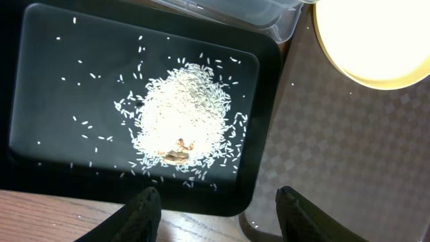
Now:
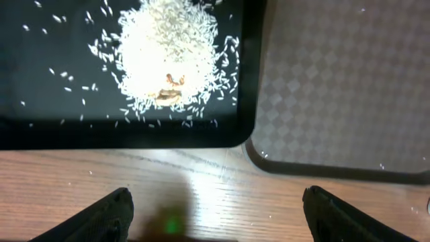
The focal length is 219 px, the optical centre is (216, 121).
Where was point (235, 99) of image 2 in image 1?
[236, 167]
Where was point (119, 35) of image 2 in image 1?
[144, 97]
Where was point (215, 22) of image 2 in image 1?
[229, 99]
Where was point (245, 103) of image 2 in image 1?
[245, 173]
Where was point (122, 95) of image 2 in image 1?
[134, 149]
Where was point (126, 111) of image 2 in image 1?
[134, 164]
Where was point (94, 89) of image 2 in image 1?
[109, 140]
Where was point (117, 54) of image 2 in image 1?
[137, 113]
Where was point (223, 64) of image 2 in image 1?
[230, 136]
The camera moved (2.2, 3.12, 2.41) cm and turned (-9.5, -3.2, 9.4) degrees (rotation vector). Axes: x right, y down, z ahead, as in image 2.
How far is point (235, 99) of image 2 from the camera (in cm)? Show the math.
Match in image 1: (236, 167)
Lens distortion: small
Without the rotation = (236, 167) rotated by (9.5, 3.2, -9.4) degrees = (252, 126)
Shift in y = 126 - 99 = 27 px
Pixels from centre = 126 - 121 = 5 px
Depth = (focal length * move down - pixels from centre * move ahead) / shift = (219 * 3.12 - 5 * 2.41) / 27 = (683.28 - 12.05) / 27 = 671.23 / 27 = 24.9 cm
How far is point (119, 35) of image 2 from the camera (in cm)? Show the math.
Match in image 1: (144, 97)
Lens distortion: small
Without the rotation = (144, 97) rotated by (9.5, 3.2, -9.4) degrees = (150, 72)
Shift in y = 72 - 35 = 37 px
Pixels from centre = 72 - 121 = -49 px
Depth = (focal length * move down - pixels from centre * move ahead) / shift = (219 * 3.12 - (-49) * 2.41) / 37 = (683.28 - (-118.09)) / 37 = 801.37 / 37 = 21.7 cm
